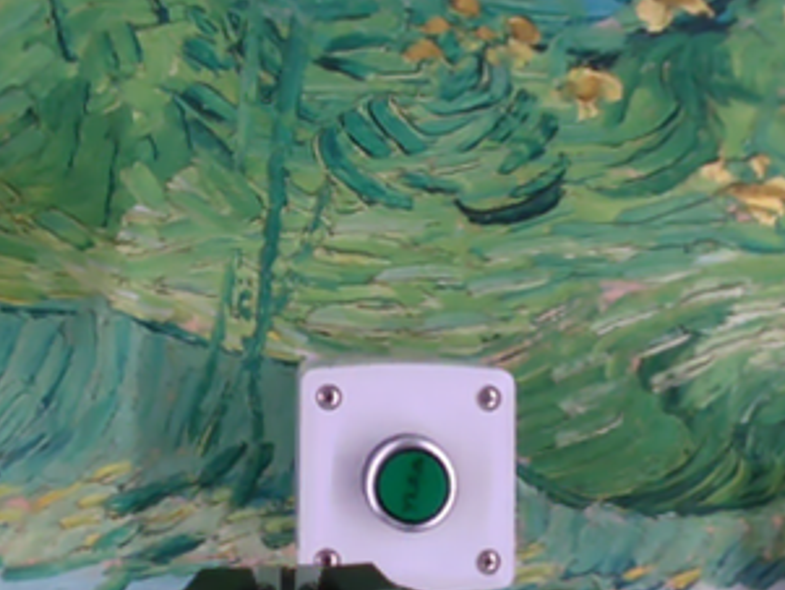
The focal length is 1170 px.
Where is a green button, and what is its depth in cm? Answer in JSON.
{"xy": [410, 476], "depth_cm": 37.0}
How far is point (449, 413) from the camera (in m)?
0.382
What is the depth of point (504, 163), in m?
0.457
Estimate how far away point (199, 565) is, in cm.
45.3
